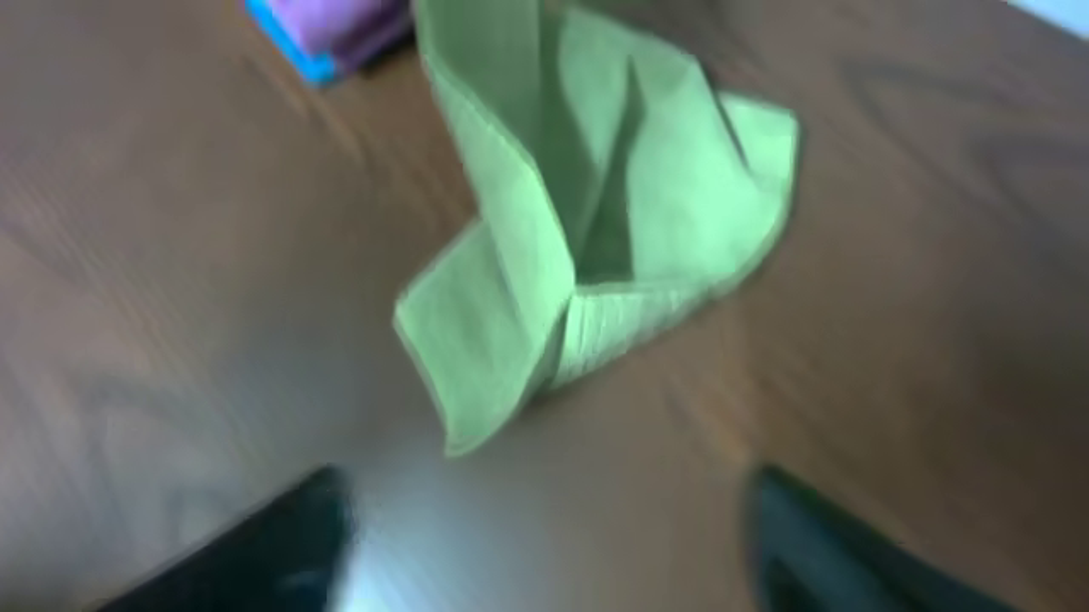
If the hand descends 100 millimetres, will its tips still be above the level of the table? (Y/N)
Y

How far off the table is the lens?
Around 306 millimetres

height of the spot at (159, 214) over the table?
Around 0 millimetres

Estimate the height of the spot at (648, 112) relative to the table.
Around 30 millimetres

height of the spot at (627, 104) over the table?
Around 33 millimetres

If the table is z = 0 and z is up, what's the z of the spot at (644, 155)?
Around 25 millimetres

